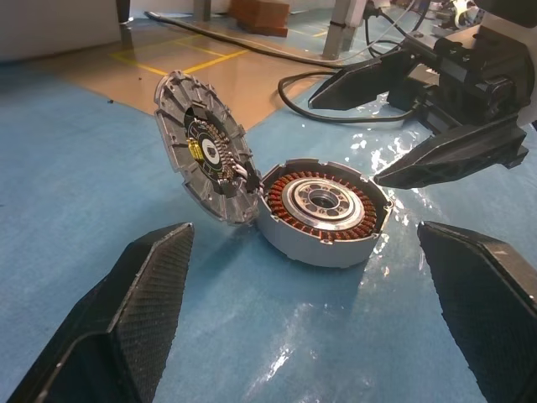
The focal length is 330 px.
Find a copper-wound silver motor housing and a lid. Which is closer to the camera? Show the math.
Copper-wound silver motor housing: at (321, 205), depth: about 23.8 cm
Lid: at (207, 150), depth: about 19.4 cm
Compare the depths: 19.4 < 23.8
Closer: lid
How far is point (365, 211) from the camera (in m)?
0.23
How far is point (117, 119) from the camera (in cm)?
33.8
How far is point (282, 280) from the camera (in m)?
0.20
